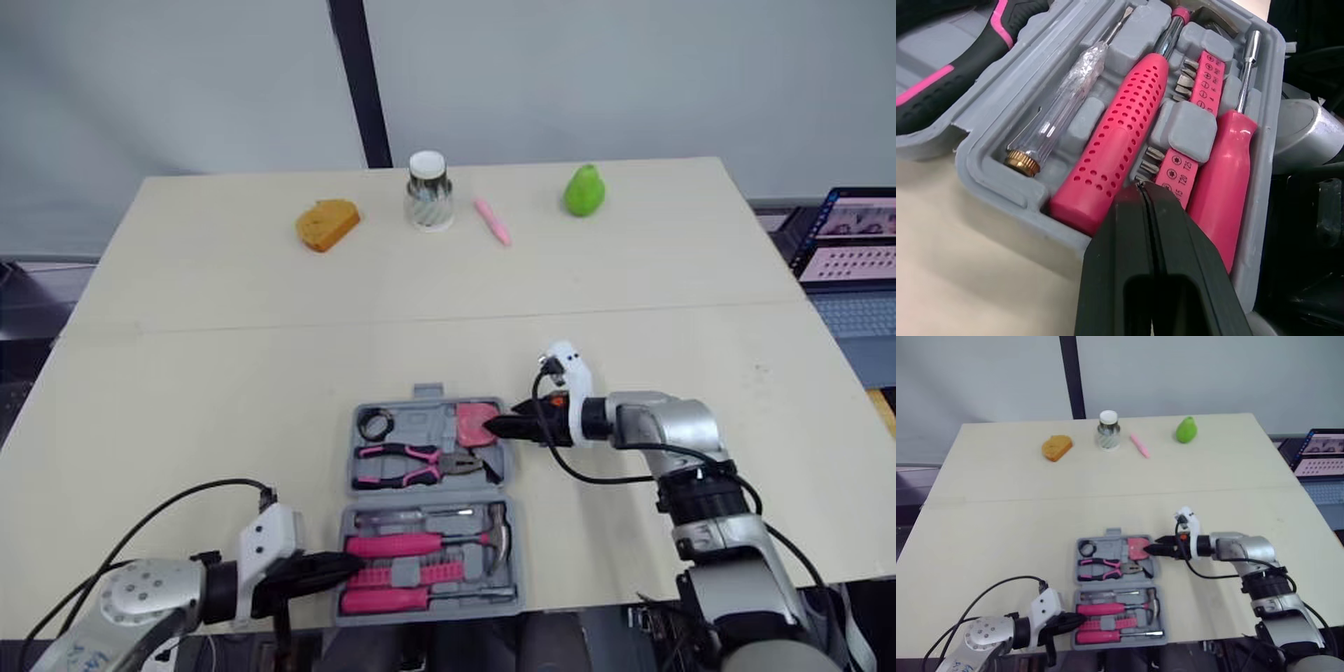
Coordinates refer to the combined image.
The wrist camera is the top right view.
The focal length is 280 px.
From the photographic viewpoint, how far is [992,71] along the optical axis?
0.367ft

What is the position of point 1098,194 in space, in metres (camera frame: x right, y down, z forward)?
(-0.007, 0.010, 0.102)

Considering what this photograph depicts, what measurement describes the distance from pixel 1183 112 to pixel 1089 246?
8.6 cm

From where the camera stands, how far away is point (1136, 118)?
4.84 inches

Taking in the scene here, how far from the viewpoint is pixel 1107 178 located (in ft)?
0.351

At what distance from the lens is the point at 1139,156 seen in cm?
12.4

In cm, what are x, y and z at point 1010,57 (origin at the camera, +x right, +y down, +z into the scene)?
(-4.6, -4.7, 11.7)

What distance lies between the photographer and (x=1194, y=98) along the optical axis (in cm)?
14.2

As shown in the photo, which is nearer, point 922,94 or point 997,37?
point 922,94

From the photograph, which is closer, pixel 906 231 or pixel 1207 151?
pixel 906 231

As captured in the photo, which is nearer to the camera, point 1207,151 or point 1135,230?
point 1135,230

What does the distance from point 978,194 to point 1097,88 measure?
0.075 m

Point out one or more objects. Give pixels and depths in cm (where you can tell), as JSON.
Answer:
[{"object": "clear-handled screwdriver", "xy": [1071, 84]}, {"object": "pink screwdriver", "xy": [1225, 181], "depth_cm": 12.0}, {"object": "bit strip", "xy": [1200, 91], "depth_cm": 14.5}]

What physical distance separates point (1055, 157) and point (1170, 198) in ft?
0.181

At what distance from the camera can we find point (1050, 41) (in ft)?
0.415

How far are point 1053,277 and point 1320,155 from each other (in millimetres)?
258

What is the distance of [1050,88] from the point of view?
121mm

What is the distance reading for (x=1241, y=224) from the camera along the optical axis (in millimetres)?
116
